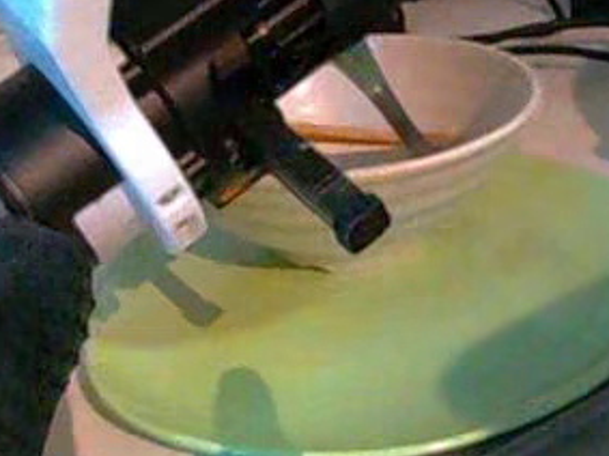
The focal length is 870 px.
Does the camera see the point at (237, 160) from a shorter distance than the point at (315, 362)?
yes
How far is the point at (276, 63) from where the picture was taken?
0.207 metres
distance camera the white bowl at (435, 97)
0.386 metres
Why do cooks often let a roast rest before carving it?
Resting helps the meat hold on to its juices when it is cut.
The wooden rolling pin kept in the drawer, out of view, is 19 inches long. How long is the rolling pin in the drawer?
The rolling pin is 19 inches long.
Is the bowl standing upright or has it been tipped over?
The bowl is standing upright.
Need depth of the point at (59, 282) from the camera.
0.095 metres
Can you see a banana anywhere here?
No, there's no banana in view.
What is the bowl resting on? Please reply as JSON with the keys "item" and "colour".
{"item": "plate", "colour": "light green"}
